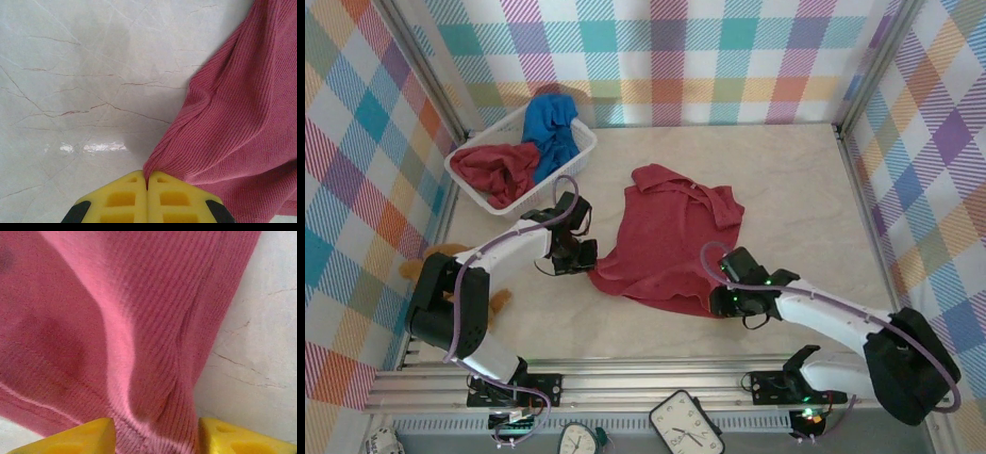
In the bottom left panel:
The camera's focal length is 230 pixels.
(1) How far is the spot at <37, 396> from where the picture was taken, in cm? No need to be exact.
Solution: 11 cm
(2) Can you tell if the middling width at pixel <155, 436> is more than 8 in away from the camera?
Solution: nope
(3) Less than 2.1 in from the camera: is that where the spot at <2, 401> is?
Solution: nope
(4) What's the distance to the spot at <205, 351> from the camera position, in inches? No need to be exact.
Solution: 4 in
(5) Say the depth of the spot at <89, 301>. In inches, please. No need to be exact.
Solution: 4 in
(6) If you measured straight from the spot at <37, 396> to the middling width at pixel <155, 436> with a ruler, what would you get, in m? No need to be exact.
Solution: 0.06 m
